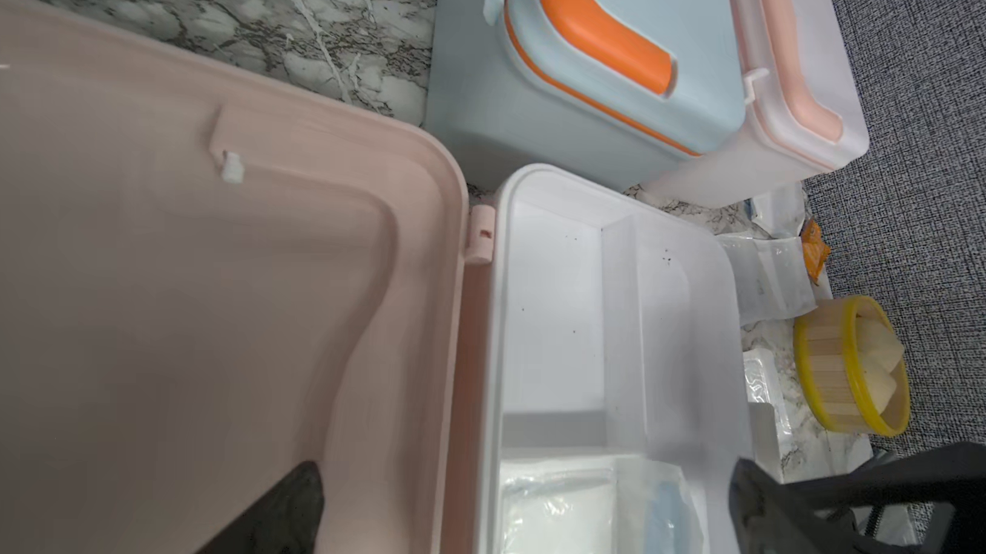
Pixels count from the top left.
**How should I move — left/right, up/down — so the gripper aims at the lid at (x=619, y=20)?
Options: 46 millimetres left, then 92 millimetres up | 46 millimetres right, then 92 millimetres up | 46 millimetres left, then 92 millimetres down | 46 millimetres right, then 92 millimetres down**
46 millimetres right, then 92 millimetres up

**Would the hand remain short of the lid at (x=619, y=20) following a 200 millimetres forward move along its axis?
Options: Yes | No**
No

